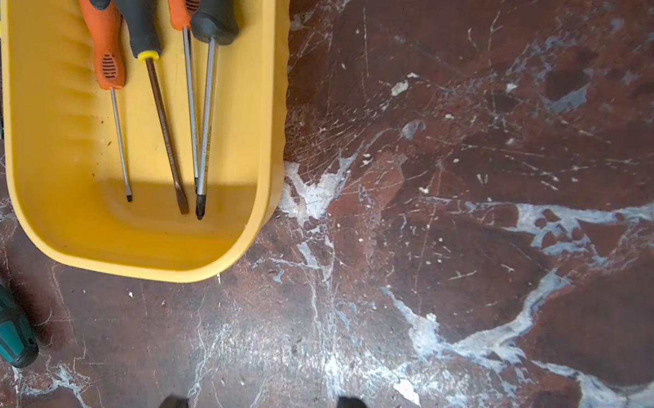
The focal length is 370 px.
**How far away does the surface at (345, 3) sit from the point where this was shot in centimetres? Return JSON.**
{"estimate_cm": 21.6}

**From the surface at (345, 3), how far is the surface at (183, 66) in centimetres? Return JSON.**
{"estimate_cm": 10.7}

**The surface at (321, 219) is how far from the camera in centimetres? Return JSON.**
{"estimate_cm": 22.8}

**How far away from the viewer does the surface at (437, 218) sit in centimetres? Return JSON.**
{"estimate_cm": 21.7}

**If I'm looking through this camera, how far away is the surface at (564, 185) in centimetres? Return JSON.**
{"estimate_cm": 20.7}

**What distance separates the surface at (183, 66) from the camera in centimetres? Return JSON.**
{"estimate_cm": 23.0}

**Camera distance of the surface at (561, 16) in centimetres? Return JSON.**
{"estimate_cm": 20.1}

